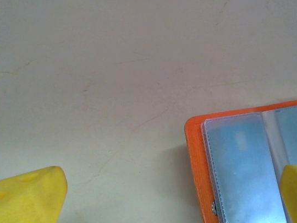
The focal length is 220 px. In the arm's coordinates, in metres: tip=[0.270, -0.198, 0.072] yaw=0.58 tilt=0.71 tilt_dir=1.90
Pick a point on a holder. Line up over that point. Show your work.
Holder: pixel (193, 153)
Going straight down, the gripper lands at: (155, 166)
Gap right in the picture ≈ 0.016 m
Gap up in the picture ≈ 0.010 m
Picture right, in the arm's axes = (cos(yaw), sin(yaw)) = (cos(0.58), sin(0.58)) = (0.836, 0.548)
Picture up, in the arm's axes = (-sin(yaw), cos(yaw)) = (-0.548, 0.836)
Move = gap right * picture right + gap up * picture up = 0.016 * (0.836, 0.548) + 0.010 * (-0.548, 0.836) = (0.008, 0.017) m
Goal = tip + move = (0.270, -0.198) + (0.008, 0.017) = (0.278, -0.181) m
Length of the move = sqrt(0.008^2 + 0.017^2) = 0.019 m
Already lined up (within 0.02 m)? 0.019 < 0.02, so yes
